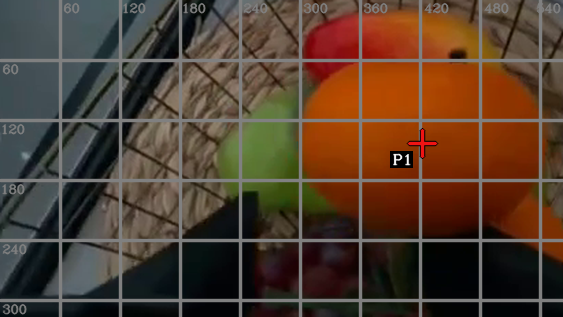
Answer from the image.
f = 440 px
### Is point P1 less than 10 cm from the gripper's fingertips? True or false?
true

